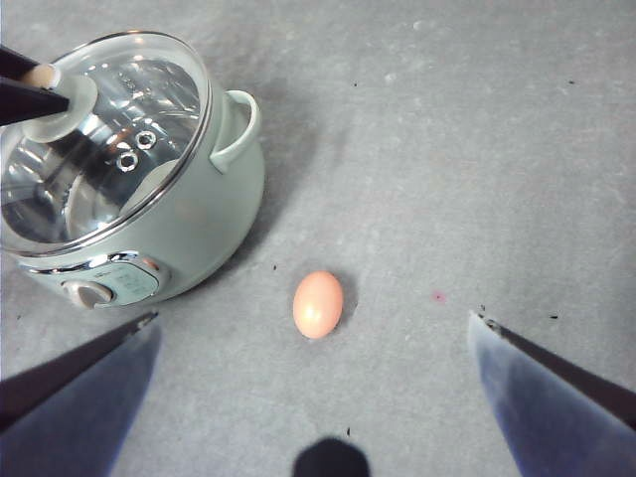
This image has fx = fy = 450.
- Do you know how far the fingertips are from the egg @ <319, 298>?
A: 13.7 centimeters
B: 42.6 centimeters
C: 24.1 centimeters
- C
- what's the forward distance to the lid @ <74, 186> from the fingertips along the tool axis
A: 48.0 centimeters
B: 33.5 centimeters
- B
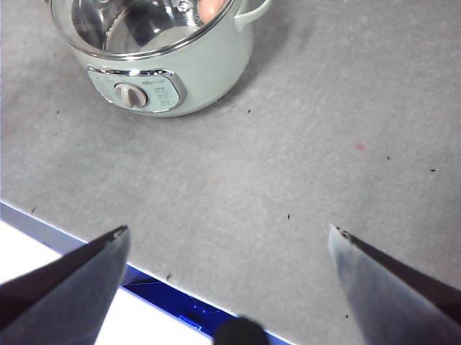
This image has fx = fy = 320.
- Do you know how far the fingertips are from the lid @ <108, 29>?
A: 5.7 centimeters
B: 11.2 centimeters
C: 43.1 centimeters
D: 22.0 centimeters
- C
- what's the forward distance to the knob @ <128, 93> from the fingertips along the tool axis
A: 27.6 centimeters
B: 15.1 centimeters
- A
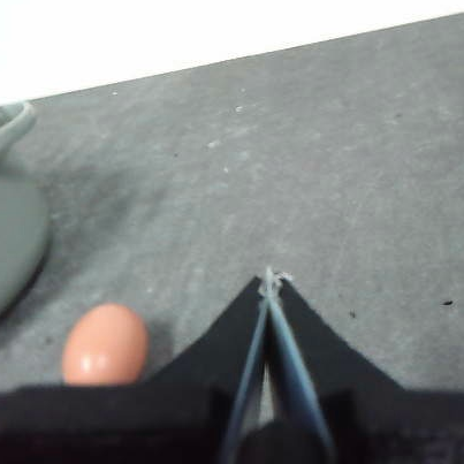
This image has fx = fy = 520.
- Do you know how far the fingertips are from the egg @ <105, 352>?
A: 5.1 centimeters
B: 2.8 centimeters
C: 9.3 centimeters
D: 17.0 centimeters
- D
